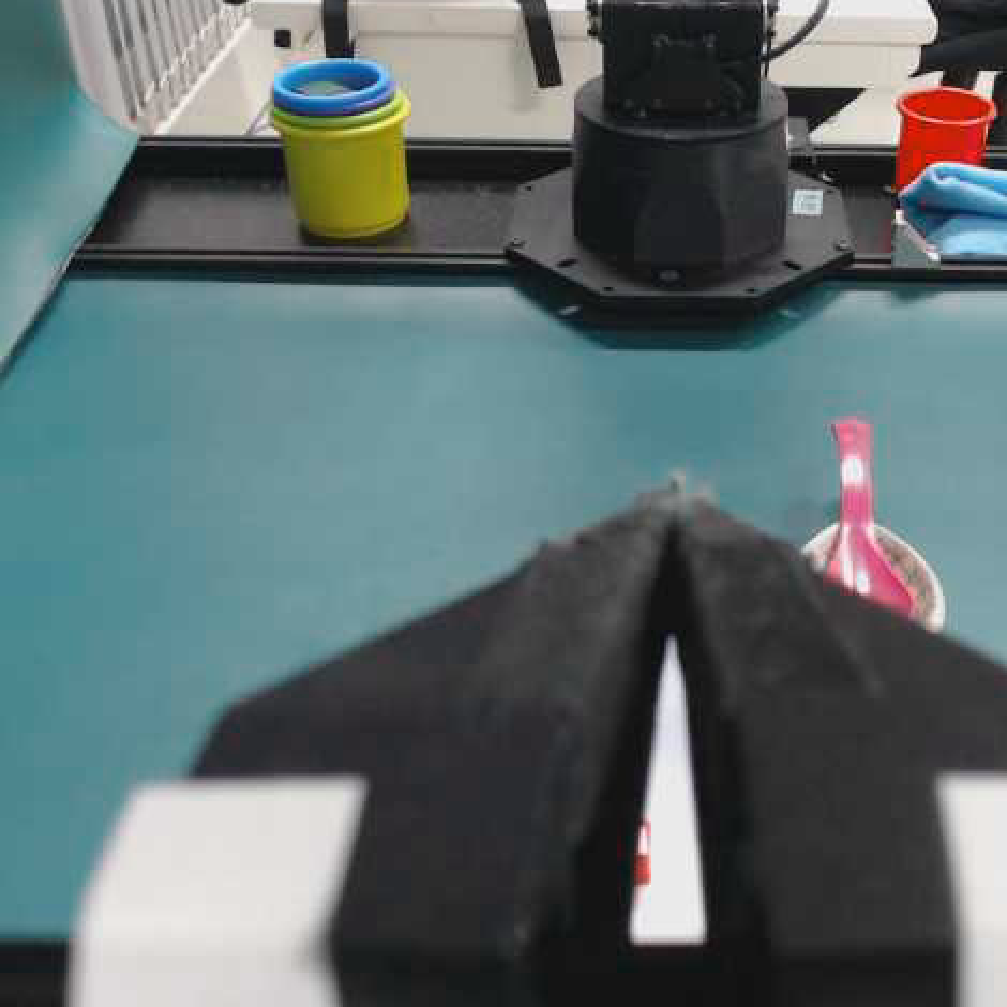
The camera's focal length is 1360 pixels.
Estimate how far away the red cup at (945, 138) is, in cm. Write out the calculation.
Actual size ≈ 4.5 cm
Edge pixels: (895, 137), (985, 139)
Apparent size = sqrt((985 - 895)^2 + (139 - 137)^2) = 90 px
Distance from the camera = focal length * actual size / apparent size = 1360 * 4.5 / 90 = 68.0 cm
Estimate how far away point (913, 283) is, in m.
0.64
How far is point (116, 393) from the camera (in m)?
0.55
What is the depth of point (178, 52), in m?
1.50
